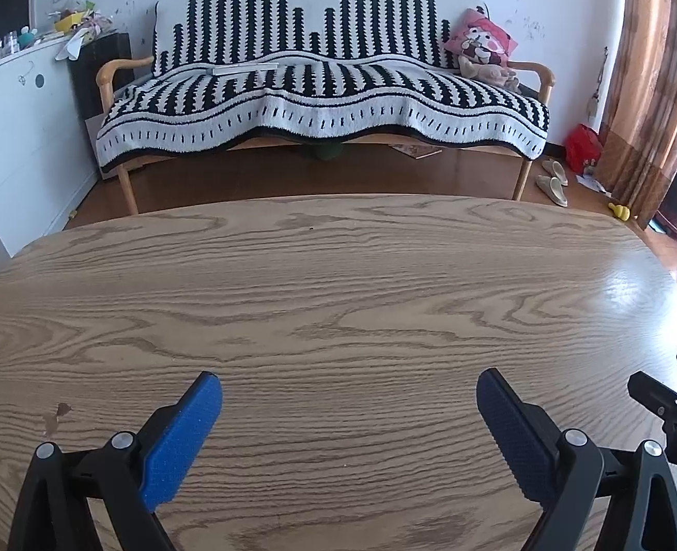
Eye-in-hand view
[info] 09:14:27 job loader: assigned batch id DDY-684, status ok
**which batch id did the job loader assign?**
the job loader assigned batch id DDY-684.

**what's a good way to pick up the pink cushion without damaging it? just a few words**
grip it gently by the edge

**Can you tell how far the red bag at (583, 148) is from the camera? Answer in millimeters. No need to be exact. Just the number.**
1630

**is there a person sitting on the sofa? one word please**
no

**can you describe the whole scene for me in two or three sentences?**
a bare wood-grain tabletop fills most of the view, with black gripper arms with blue pads reaching in from the bottom. behind it is a wooden-framed sofa draped in a black and white patterned cover, with a pink cushion at one end. there's a patterned curtain on the right and a white cabinet with clutter on top on the left.

